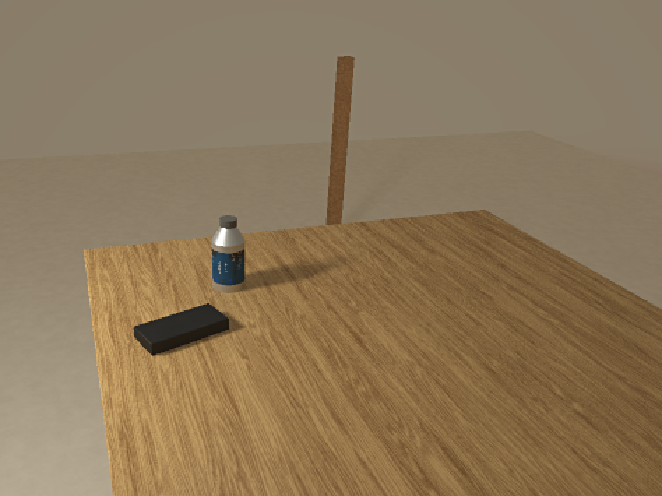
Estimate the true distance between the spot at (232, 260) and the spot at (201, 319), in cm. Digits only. 14.1
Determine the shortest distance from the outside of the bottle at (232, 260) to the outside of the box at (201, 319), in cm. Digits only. 7.7
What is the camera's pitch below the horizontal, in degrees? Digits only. 23
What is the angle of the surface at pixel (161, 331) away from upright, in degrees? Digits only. 89
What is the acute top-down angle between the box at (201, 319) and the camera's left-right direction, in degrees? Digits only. 41
